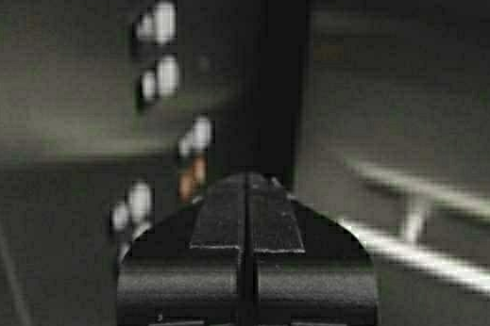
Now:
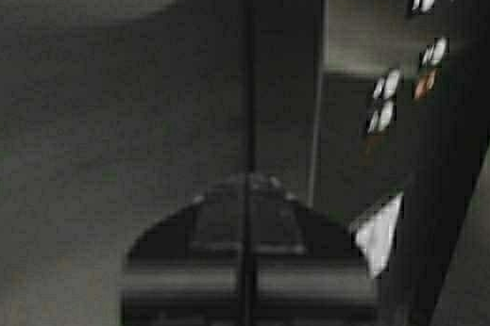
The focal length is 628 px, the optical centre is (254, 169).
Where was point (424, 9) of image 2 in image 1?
[162, 95]
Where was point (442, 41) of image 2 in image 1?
[203, 124]
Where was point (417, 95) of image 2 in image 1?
[185, 193]
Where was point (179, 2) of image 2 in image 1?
out of view
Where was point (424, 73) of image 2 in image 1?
[186, 169]
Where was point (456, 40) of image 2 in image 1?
[221, 114]
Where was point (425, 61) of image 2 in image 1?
[184, 149]
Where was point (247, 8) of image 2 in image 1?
out of view
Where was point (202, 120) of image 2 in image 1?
out of view
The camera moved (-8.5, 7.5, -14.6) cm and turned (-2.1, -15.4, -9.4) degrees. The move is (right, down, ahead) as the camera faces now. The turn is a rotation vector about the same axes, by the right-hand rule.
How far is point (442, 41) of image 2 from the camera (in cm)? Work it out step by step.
Match in image 1: (203, 124)
Lens distortion: small
With the camera's turn undone = (203, 124) rotated by (2.1, 15.4, 9.4) degrees = (383, 106)
Parallax in y = 106 - 41 = 65 px
Pixels from centre = 106 - 169 = -63 px
Depth = (focal length · move down - pixels from centre · move ahead) / parallax = (628 · 7.5 - (-63) · (-14.6)) / 65 = (4710 - 919.8) / 65 = 3790.2 / 65 = 58.3 cm
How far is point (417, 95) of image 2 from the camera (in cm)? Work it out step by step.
Match in image 1: (185, 193)
Lens distortion: small
With the camera's turn undone = (185, 193) rotated by (2.1, 15.4, 9.4) degrees = (353, 172)
Parallax in y = 172 - 95 = 77 px
Pixels from centre = 172 - 169 = 3 px
Depth = (focal length · move down - pixels from centre · move ahead) / parallax = (628 · 7.5 - 3 · (-14.6)) / 77 = (4710 - (-43.8)) / 77 = 4753.8 / 77 = 61.7 cm
